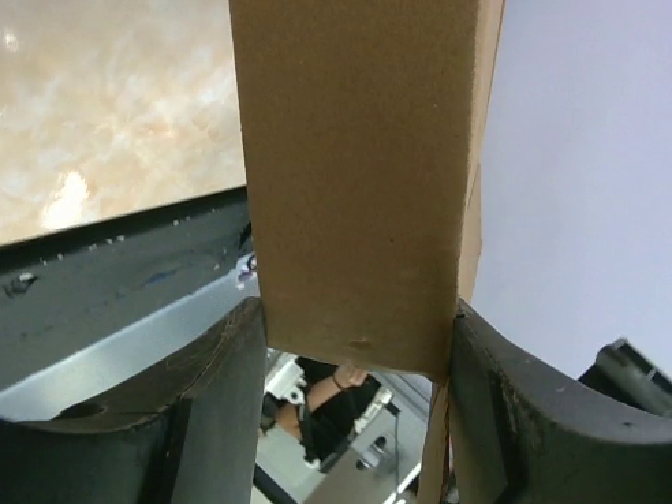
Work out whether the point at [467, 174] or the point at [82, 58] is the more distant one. point at [82, 58]
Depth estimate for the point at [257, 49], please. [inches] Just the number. 4.3
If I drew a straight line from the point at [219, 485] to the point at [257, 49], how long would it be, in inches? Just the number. 3.2
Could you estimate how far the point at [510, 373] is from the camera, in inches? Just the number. 3.5
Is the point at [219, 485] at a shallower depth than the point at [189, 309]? Yep.
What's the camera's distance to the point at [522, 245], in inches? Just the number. 31.9
